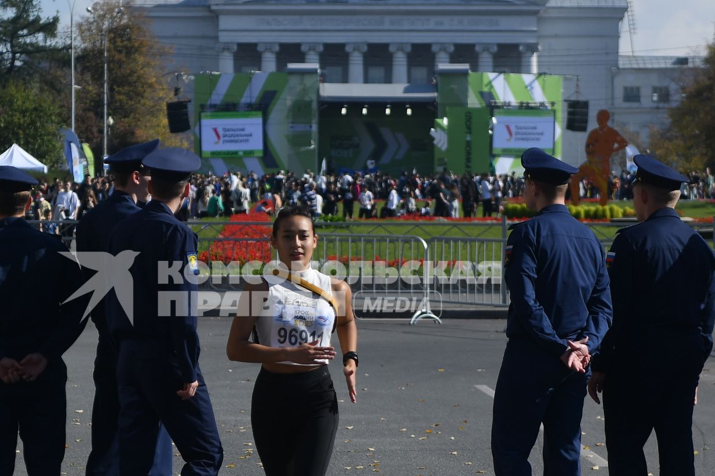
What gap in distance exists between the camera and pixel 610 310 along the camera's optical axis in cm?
603

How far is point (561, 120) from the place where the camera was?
58096 millimetres

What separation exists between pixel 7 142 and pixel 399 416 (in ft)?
175

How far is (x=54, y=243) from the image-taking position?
5.63 m

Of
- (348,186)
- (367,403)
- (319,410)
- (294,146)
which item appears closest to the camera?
(319,410)

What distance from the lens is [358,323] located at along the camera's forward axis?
18.3 meters

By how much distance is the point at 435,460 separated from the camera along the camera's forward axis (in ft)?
28.0

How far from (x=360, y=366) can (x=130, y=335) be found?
27.1 feet

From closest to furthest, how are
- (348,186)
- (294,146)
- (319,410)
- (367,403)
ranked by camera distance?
1. (319,410)
2. (367,403)
3. (348,186)
4. (294,146)

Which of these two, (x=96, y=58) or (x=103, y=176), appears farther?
(x=96, y=58)

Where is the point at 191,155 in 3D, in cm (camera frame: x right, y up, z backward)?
(-73, 36, -559)

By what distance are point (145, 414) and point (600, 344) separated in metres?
2.13

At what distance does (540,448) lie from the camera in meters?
8.96

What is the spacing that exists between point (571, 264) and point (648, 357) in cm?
61

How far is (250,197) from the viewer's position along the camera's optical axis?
4966 centimetres

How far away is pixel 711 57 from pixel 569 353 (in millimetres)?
71115

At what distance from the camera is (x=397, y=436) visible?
9.45 m

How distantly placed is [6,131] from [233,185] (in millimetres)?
18152

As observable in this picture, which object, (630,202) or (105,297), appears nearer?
(105,297)

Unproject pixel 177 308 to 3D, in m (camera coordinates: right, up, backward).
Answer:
(-0.76, -0.30, -5.32)

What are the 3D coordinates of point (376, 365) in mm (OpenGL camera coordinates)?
(207, -1372, -13730)

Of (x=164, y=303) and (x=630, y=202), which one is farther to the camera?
(x=630, y=202)

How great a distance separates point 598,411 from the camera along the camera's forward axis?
35.3 feet
